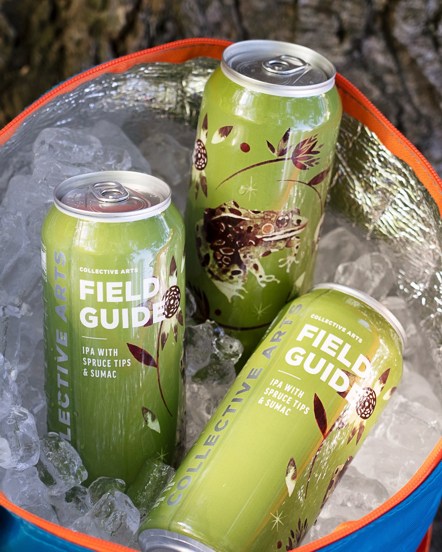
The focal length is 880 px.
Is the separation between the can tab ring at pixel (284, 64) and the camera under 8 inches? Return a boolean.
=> False
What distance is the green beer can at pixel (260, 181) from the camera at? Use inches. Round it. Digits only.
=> 17
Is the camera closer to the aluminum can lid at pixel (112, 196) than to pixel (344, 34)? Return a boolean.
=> True
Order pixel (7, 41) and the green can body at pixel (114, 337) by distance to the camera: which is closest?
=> green can body at pixel (114, 337)
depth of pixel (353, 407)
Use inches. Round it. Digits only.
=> 15
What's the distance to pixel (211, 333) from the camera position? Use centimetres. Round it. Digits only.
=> 46
